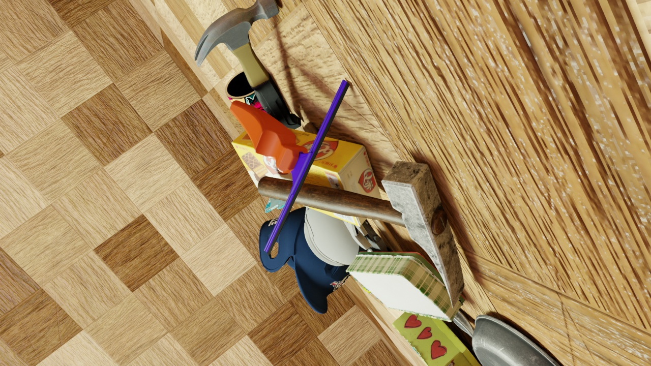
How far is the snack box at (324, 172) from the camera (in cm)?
71.3
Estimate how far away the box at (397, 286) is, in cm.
76.1
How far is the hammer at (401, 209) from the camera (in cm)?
62.7
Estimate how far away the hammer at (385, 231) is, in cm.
80.2
